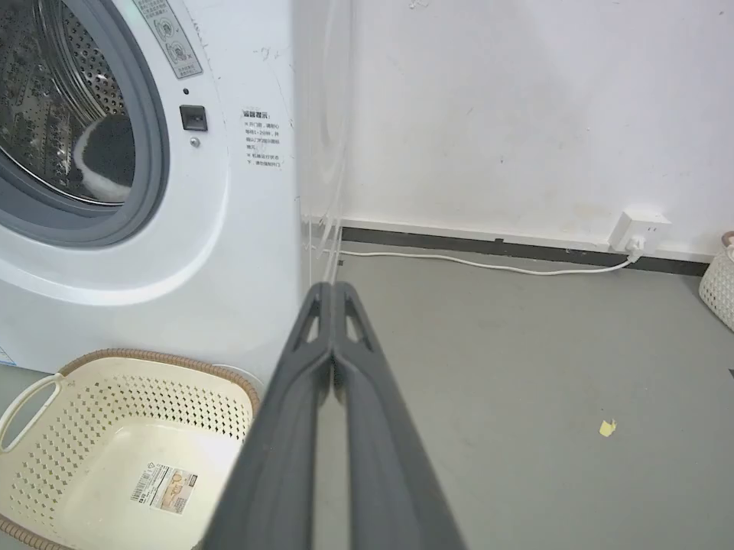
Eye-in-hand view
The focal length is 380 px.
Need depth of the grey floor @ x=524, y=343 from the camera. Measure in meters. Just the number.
0.789
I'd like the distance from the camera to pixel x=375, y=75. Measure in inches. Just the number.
29.2
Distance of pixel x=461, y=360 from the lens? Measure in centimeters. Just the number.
74.4
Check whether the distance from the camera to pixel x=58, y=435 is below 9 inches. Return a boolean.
False
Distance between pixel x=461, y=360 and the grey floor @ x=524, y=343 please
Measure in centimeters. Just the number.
14.3
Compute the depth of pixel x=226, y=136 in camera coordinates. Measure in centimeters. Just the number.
30.3
